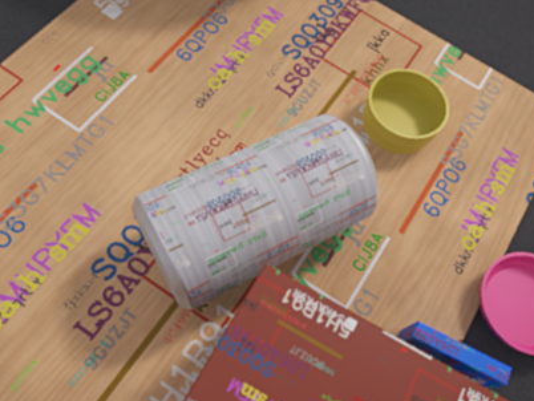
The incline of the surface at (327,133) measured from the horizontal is 19 degrees.
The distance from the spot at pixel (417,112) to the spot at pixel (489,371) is 18.1 cm.
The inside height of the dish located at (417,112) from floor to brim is 2.1 cm.
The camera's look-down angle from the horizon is 65 degrees.
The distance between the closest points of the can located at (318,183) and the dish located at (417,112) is 4.0 cm.
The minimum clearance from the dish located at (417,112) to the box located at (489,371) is 11.9 cm.
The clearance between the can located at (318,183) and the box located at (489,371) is 6.3 cm.
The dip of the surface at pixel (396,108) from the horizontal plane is 0 degrees.
